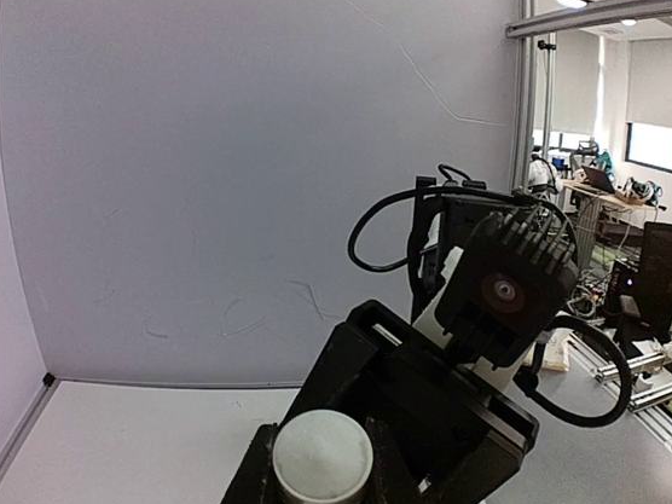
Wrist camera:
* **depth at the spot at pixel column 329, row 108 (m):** 0.701
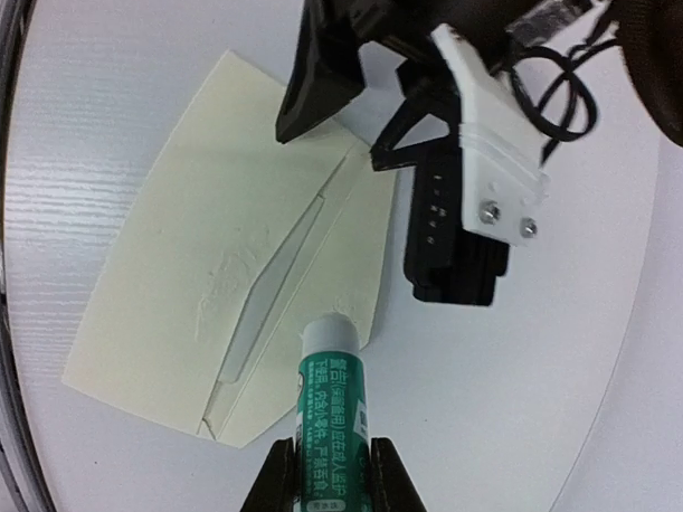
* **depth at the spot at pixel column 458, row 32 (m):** 0.123
